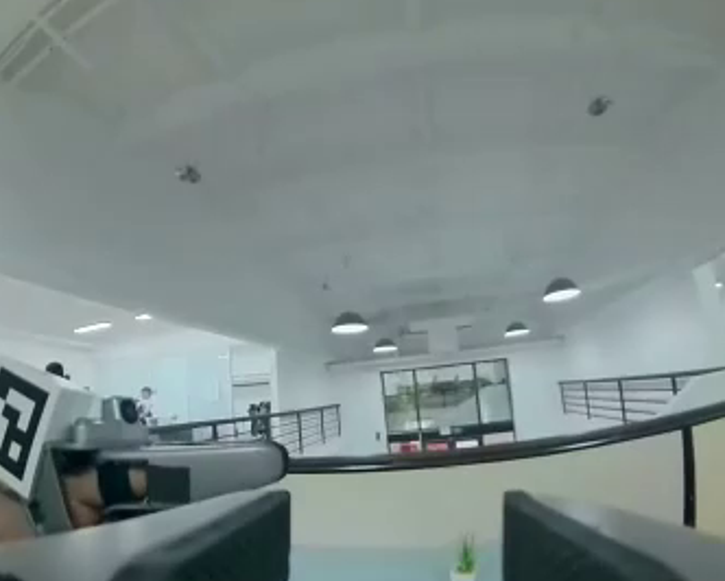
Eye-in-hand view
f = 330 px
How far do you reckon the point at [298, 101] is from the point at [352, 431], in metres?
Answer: 6.000
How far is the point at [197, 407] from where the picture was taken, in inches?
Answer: 212.5
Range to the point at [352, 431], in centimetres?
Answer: 650.6
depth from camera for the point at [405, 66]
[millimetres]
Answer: 2390
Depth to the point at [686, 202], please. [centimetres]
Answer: 257.8
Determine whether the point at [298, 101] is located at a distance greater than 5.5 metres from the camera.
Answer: Nope.
